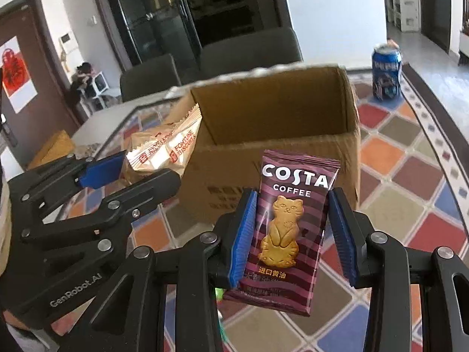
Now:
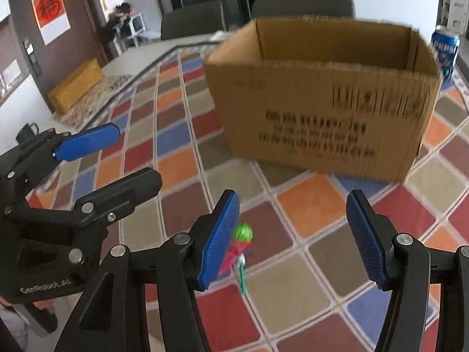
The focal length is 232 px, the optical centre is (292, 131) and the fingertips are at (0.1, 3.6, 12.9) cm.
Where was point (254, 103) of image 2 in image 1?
[198, 181]
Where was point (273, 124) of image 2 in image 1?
[217, 196]
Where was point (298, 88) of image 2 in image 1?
[227, 167]
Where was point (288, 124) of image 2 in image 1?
[230, 195]
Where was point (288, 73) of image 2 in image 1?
[219, 154]
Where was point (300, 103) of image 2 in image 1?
[234, 177]
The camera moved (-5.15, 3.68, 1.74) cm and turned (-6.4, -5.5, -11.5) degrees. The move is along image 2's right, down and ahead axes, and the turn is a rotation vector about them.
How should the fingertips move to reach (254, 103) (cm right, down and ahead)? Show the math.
Same point in image 1: (198, 181)
Lens distortion: too large to triangulate
Depth ≈ 23.1 cm
Right of the camera = (x - centre x) * depth / focal length = (254 - 292) * 23.1 / 232 = -3.8 cm
Down from the camera = (y - centre y) * depth / focal length = (103 - 131) * 23.1 / 232 = -2.8 cm
Offset = (right, down, depth) - fingertips = (-3.8, -2.8, 23.1) - (0.1, 3.6, 12.9) = (-3.9, -6.4, 10.2) cm
Between the fingers? no
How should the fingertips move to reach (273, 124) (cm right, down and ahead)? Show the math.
Same point in image 1: (217, 196)
Lens distortion: too large to triangulate
Depth ≈ 24.5 cm
Right of the camera = (x - centre x) * depth / focal length = (273 - 292) * 24.5 / 232 = -2.0 cm
Down from the camera = (y - centre y) * depth / focal length = (124 - 131) * 24.5 / 232 = -0.7 cm
Offset = (right, down, depth) - fingertips = (-2.0, -0.7, 24.5) - (0.1, 3.6, 12.9) = (-2.1, -4.3, 11.6) cm
Between the fingers? no
